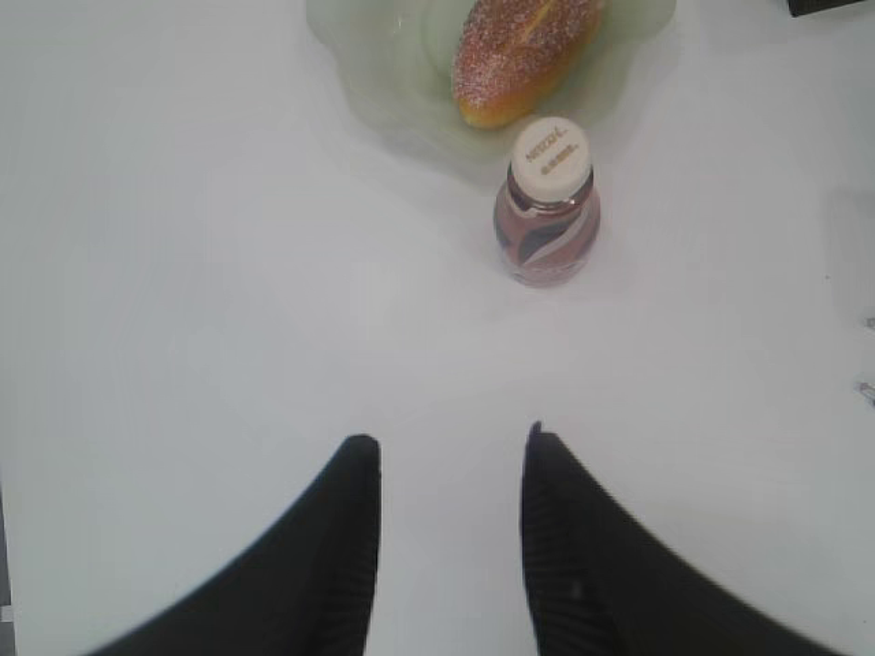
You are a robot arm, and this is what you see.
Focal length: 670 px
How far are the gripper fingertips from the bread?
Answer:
32.1 centimetres
